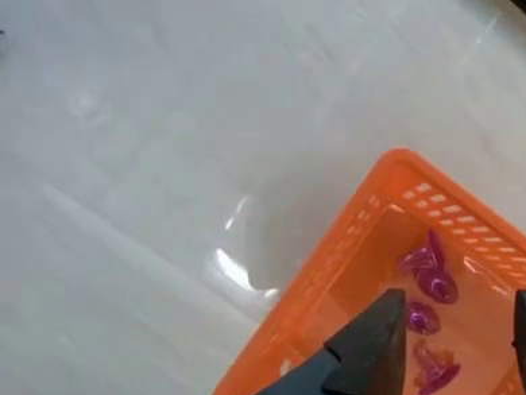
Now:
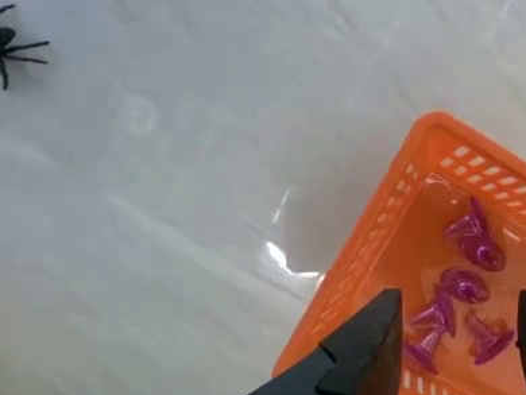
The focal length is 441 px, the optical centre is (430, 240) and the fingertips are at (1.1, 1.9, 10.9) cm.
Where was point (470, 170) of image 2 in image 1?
[430, 205]
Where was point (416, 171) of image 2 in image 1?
[377, 202]
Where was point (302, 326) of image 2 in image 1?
[252, 347]
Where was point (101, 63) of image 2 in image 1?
[58, 56]
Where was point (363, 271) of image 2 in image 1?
[315, 296]
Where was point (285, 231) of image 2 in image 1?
[241, 245]
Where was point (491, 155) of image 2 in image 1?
[452, 195]
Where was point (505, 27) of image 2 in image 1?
[472, 69]
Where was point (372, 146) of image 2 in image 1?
[335, 176]
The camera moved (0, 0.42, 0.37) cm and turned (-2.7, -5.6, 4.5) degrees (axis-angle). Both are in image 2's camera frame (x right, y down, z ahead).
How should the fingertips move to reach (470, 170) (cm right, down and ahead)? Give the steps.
In image 1: (430, 205)
Lens distortion: small
Without the rotation = (430, 205) rotated by (2.7, 5.6, -4.5) degrees = (470, 182)
Parallax in y = 182 − 170 = 12 px
Pixels from centre = 182 − 240 = -58 px
Depth = (focal length × move down − pixels from centre × move ahead) / parallax = (441 × 0.42 − (-58) × 0.37) / 12 = (185.22 − (-21.46)) / 12 = 206.68 / 12 = 17.2 cm
Right of the camera = (x − centre x) × depth / focal length = (470 − 430) × 17.2 / 441 = 1.6 cm
Down from the camera = (y − centre y) × depth / focal length = (170 − 240) × 17.2 / 441 = -2.7 cm
From the fingertips = (right, down, depth) − fingertips = (1.6, -2.7, 17.2) − (1.1, 1.9, 10.9) = (0.5, -4.6, 6.3) cm
Would the fingertips close on that exact spot? no
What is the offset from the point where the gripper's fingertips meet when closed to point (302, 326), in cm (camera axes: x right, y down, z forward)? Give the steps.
In image 1: (252, 347)
Lens distortion: small, but the parallax is too slight for a reliable depth
Depth by eye ≈ 15.2 cm
Right of the camera = (x − centre x) × depth / focal length = (302 − 430) × 15.2 / 441 = -4.4 cm
Down from the camera = (y − centre y) × depth / focal length = (326 − 240) × 15.2 / 441 = 3.0 cm
From the fingertips = (right, down, depth) − fingertips = (-4.4, 3.0, 15.2) − (1.1, 1.9, 10.9) = (-5.5, 1.1, 4.3) cm
Would the fingertips close on that exact spot? no
